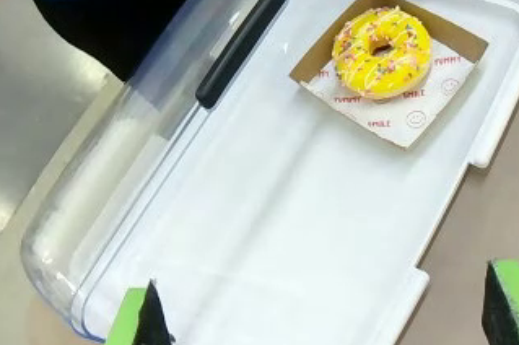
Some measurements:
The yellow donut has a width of 9.2 cm.
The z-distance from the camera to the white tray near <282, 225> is 51.2 cm.
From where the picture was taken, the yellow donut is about 54.9 cm away.
